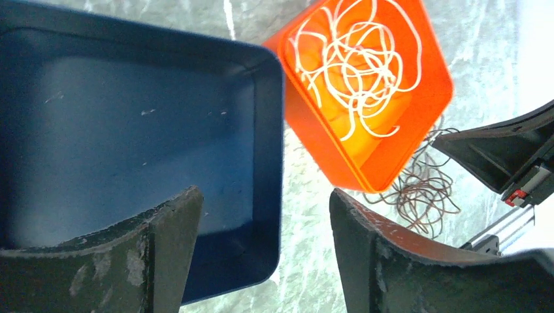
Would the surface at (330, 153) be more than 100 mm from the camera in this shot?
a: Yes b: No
a
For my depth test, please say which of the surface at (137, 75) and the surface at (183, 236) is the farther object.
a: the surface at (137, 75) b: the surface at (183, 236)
a
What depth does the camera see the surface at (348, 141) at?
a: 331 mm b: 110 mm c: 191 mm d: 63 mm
a
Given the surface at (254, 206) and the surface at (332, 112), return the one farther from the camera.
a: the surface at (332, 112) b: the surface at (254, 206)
a
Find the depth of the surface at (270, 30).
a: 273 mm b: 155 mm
a
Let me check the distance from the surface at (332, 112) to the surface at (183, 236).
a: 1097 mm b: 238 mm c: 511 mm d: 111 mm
b
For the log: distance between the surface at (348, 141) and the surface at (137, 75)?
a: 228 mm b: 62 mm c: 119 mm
a
